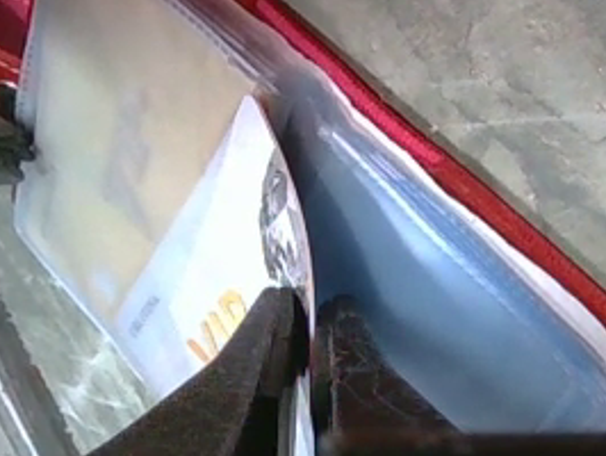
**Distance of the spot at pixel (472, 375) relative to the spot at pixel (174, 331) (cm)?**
7.3cm

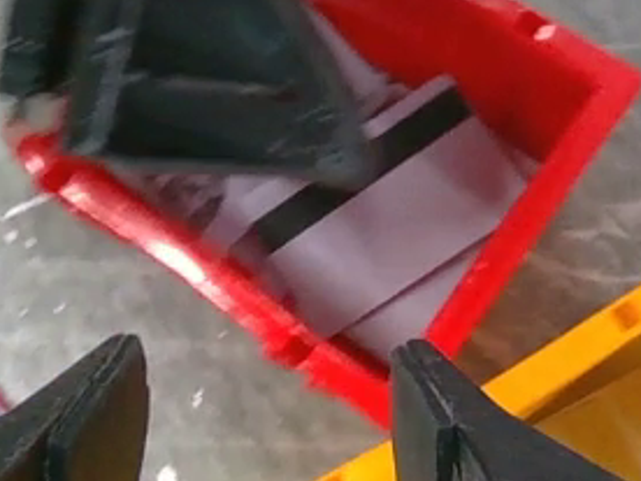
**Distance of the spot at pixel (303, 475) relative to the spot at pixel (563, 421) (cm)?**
9.0cm

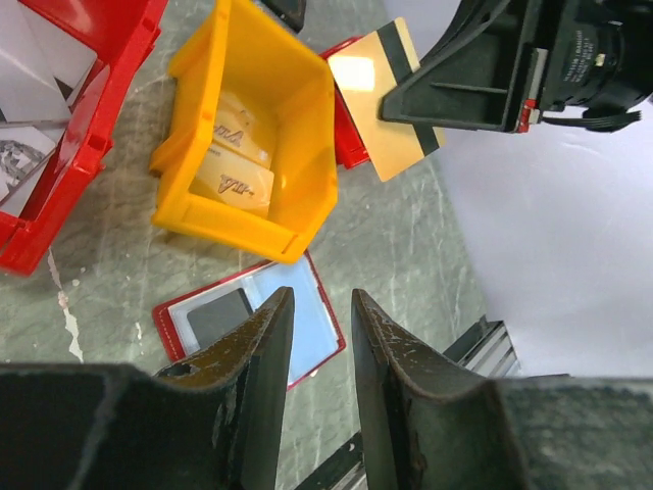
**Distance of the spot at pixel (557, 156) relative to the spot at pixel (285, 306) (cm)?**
63.4cm

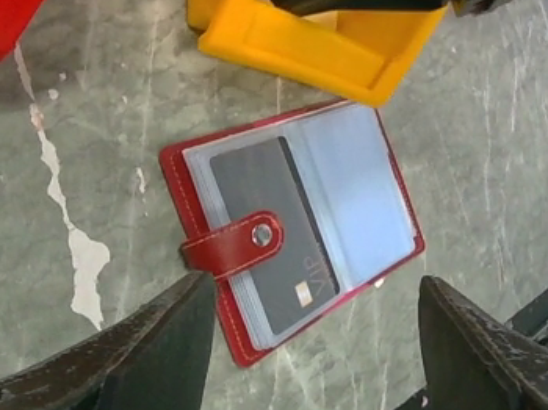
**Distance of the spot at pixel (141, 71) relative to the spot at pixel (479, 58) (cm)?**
33.0cm

